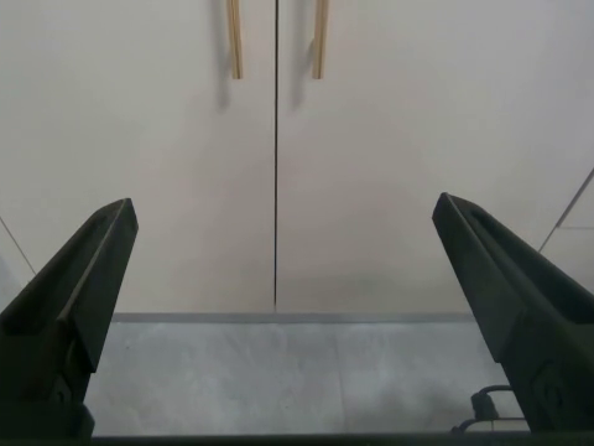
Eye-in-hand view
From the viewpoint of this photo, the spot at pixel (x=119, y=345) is 28.6 inches away.
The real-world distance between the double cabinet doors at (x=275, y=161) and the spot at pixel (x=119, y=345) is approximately 19.8 inches.
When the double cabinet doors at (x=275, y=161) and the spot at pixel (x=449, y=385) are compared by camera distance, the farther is the spot at pixel (x=449, y=385).
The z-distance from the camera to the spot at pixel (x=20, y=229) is 20.0 inches.
